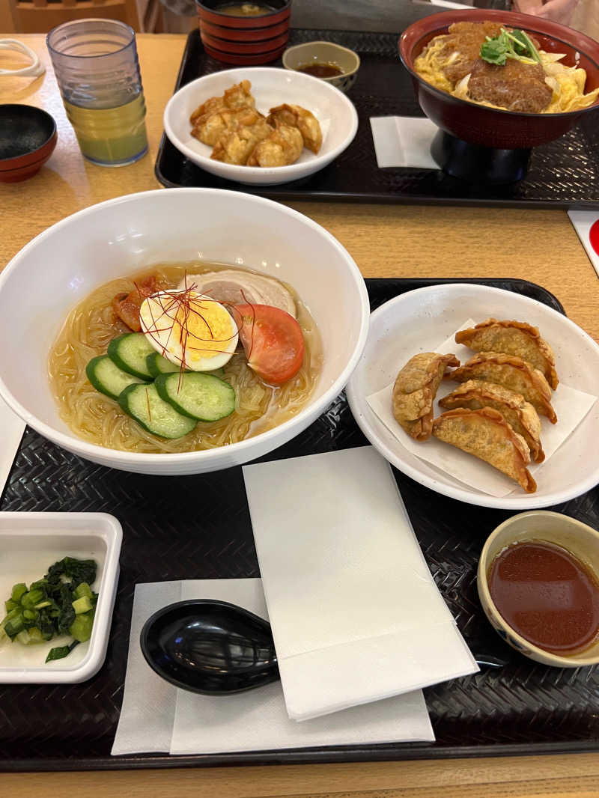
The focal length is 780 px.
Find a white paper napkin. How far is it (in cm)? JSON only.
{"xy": [241, 711], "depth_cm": 35.8}
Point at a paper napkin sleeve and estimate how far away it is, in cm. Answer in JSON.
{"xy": [347, 583], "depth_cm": 38.9}
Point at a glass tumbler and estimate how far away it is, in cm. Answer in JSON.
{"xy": [102, 87], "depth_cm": 58.3}
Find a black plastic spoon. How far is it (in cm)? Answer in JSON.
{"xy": [219, 647], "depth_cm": 36.9}
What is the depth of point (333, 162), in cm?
64.0
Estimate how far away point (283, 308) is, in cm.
46.4
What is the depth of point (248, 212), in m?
0.468
